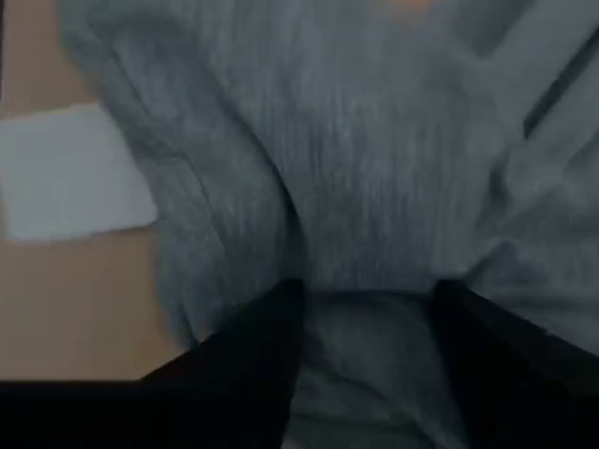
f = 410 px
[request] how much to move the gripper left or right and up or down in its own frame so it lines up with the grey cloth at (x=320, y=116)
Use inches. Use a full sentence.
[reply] To line the gripper up with the grey cloth at (x=320, y=116) in its own frame, it should move 0.5 inches to the left and 1.8 inches up.
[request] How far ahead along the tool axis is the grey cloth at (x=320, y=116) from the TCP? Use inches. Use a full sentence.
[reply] In the gripper's forward direction, the gap from the tips to the grey cloth at (x=320, y=116) measures 0.4 inches.
